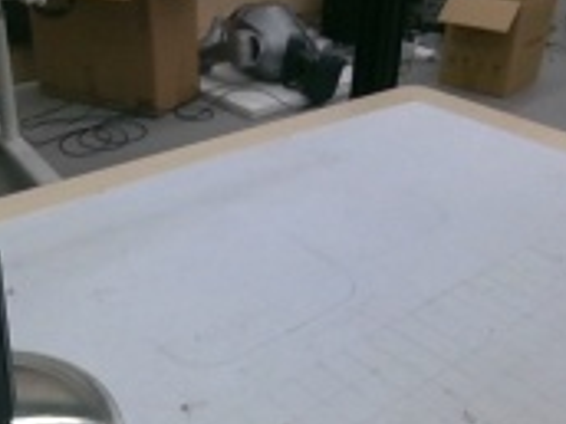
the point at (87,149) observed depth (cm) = 224
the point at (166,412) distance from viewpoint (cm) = 36
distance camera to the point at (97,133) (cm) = 236
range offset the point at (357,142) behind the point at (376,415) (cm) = 33
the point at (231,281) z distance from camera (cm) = 47
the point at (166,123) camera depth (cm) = 248
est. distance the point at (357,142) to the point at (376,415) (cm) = 37
